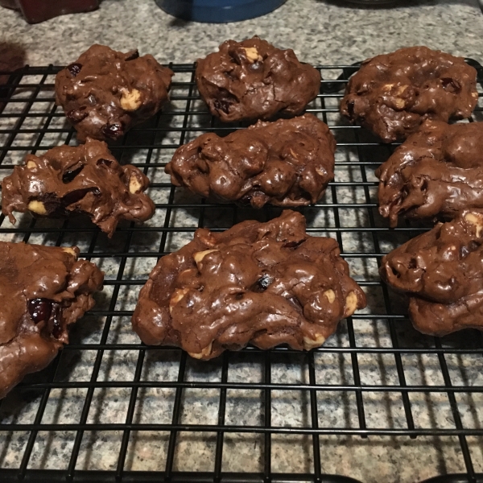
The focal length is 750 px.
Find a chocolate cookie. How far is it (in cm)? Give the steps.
Position in the image: (247, 291)
Edge pixels: (136, 307), (348, 276)
Span in pixels = sqrt((348 - 136)^2 + (307 - 276)^2) = 214 px
Real span: about 8.8 cm
Distance from the camera = focal length * real span / span in pixels = 750 * 8.8 / 214 = 30.8 cm
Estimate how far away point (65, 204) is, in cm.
35.2
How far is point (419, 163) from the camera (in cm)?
35.3
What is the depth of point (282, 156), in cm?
36.2
